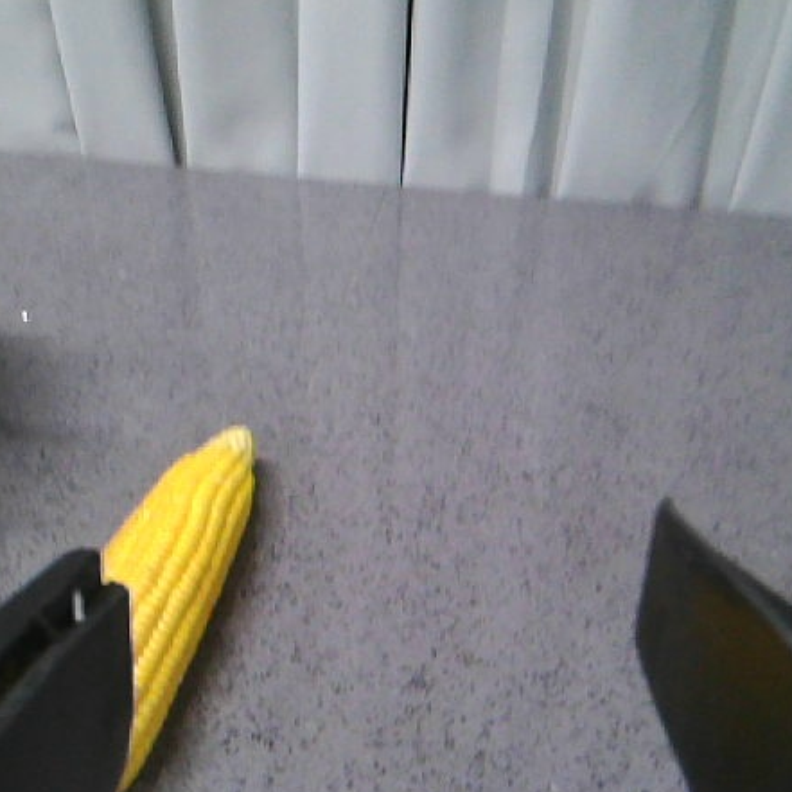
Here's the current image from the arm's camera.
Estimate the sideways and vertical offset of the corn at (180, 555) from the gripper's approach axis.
It's 74 millimeters to the left and 115 millimeters down in the gripper's frame.
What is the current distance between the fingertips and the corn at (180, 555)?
Looks like 235 millimeters.
